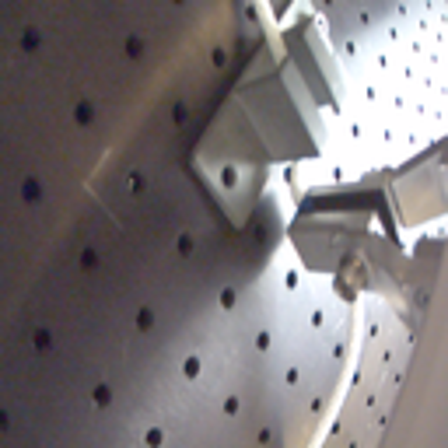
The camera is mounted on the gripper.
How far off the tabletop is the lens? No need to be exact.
115 millimeters
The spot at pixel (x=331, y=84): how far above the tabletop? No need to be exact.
28 millimeters
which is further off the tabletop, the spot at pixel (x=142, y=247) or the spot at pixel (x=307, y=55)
the spot at pixel (x=307, y=55)
